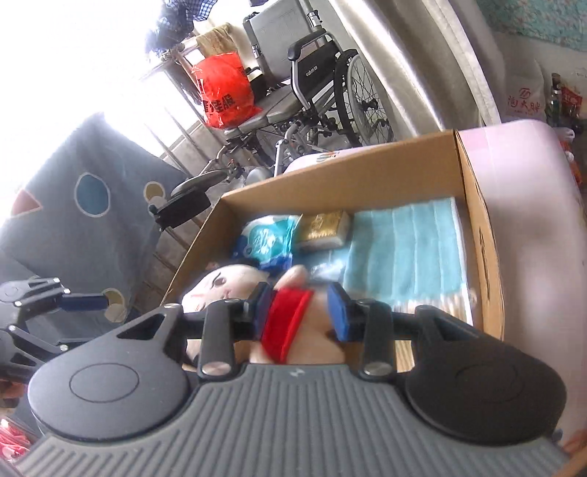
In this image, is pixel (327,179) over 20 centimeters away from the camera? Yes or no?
yes

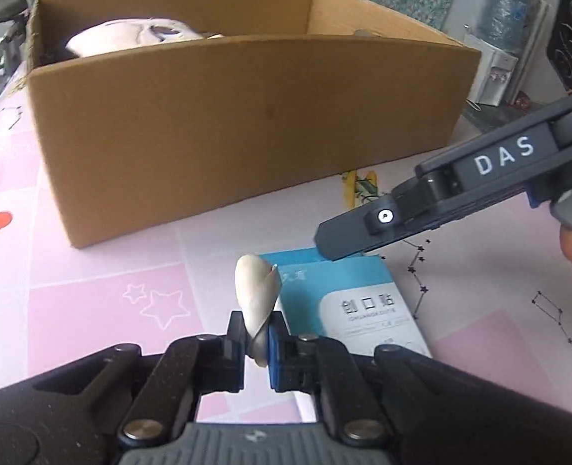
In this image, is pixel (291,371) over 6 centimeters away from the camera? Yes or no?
yes

